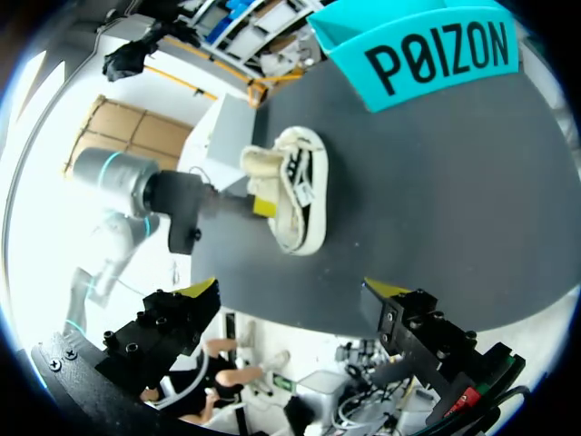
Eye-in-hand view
the spot at pixel column 369, row 357 distance from lens (millimeters): 685
range delta the spot at pixel column 227, row 232 minus the spot at pixel column 393, row 78 (millimeters): 341
the shoe @ column 295, row 195 depth value (millimeters): 295
the spot at pixel column 268, row 62 depth (from camera) (millimeters): 1837
the spot at pixel column 293, row 375 or the spot at pixel column 276, row 95 in front: spot at pixel column 276, row 95
range to the spot at pixel column 250, row 136 (millimeters): 587
